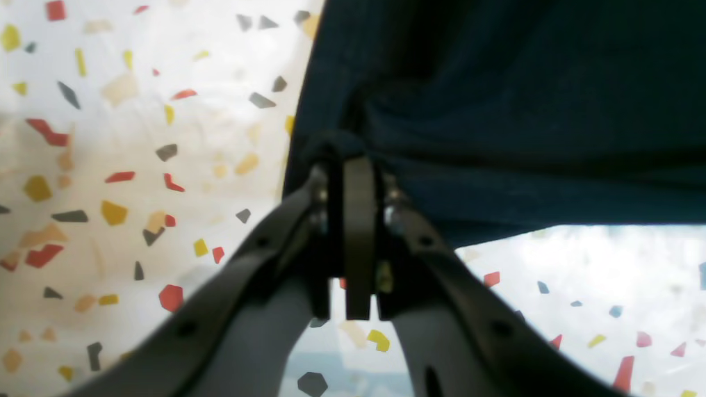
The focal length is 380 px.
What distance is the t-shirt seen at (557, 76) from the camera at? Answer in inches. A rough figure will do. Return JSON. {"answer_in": 7}
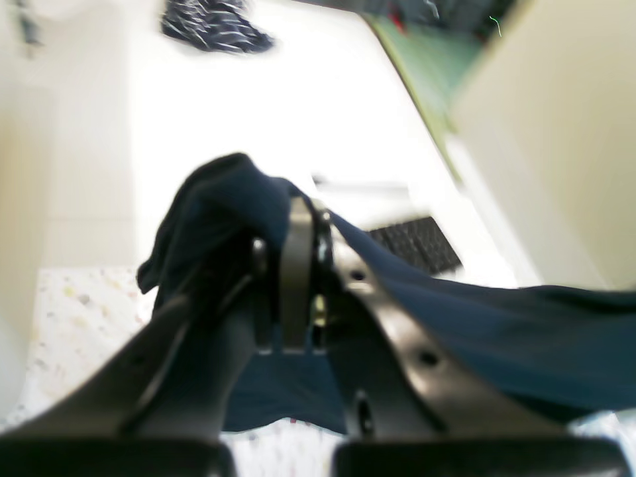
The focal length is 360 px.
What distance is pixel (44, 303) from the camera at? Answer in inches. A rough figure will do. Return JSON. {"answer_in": 16}
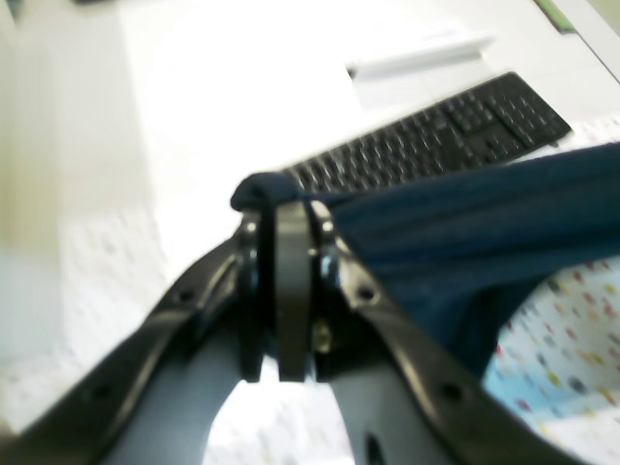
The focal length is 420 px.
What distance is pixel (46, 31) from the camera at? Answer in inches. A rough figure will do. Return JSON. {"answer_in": 26}
